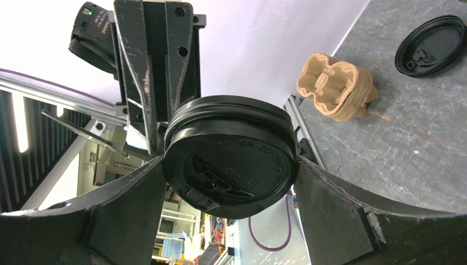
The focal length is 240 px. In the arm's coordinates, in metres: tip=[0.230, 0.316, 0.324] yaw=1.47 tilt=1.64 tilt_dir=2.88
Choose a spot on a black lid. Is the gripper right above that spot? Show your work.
Black lid: at (432, 49)
Where the gripper would land: (229, 160)
Gap right in the picture ≈ 0.103 m
Gap up in the picture ≈ 0.256 m
Picture right, in the arm's axes = (cos(yaw), sin(yaw)) = (cos(1.47), sin(1.47)) = (0.101, 0.995)
Picture up, in the arm's axes = (-sin(yaw), cos(yaw)) = (-0.995, 0.101)
Move = gap right · picture right + gap up · picture up = 0.103 · (0.101, 0.995) + 0.256 · (-0.995, 0.101) = (-0.244, 0.128) m
Target = tip + move = (0.230, 0.316) + (-0.244, 0.128) = (-0.014, 0.444) m
Distance to move = √((-0.244)² + 0.128²) = 0.276 m
Lined up (within 0.02 m)? 0.276 ≥ 0.02, so no
